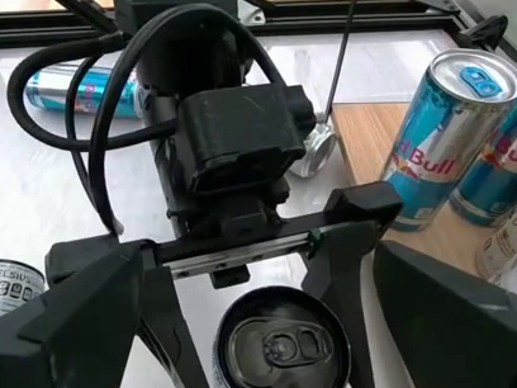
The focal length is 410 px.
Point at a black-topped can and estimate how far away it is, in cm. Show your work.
Location: (281, 362)
Opposite edges: (213, 356), (349, 356)
Apparent span = 349 − 213 = 136 px
Physical span ≈ 5.4 cm
Depth = focal length × physical span / apparent span = 410 × 5.4 / 136 = 16.3 cm
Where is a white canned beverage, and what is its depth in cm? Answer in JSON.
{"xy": [3, 284], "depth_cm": 29.1}
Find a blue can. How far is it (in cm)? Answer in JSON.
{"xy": [48, 84], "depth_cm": 45.7}
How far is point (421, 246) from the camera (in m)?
0.321
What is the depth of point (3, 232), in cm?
38.6
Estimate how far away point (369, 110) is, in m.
0.425
